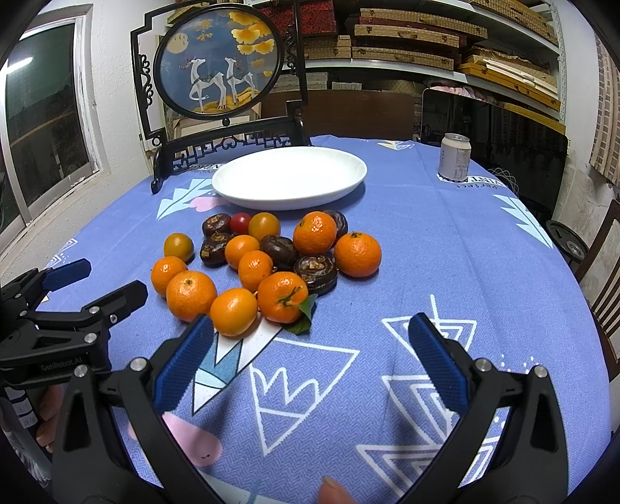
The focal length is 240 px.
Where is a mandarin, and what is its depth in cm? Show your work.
Pixel: (315, 232)
Edge pixels: (293, 233), (336, 233)
Size in pixels = 336 - 293 = 43 px
Actual size ≈ 4.1 cm
Distance = focal length * actual size / size in pixels = 240 * 4.1 / 43 = 22.9 cm
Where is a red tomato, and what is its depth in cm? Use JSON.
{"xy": [240, 221], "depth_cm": 27.2}
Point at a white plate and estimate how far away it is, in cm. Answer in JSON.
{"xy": [285, 177], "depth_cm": 41.6}
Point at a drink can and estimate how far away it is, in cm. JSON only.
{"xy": [455, 158], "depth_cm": 37.6}
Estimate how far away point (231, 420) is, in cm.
11.9
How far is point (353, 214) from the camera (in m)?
0.315
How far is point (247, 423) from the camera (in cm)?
11.8
